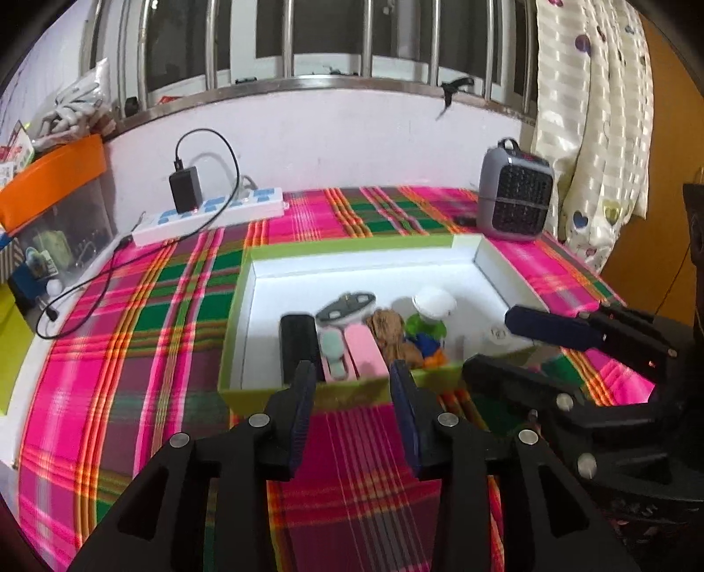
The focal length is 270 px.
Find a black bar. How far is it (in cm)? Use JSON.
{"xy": [297, 343], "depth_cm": 17.2}
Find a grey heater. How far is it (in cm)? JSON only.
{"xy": [515, 203], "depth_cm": 29.7}
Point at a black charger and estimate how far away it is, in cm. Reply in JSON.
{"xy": [186, 190], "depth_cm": 32.5}
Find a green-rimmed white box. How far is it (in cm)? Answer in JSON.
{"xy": [352, 247], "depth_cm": 24.7}
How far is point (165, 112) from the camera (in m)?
0.305
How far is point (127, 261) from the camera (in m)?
0.295
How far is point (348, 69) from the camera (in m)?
0.380
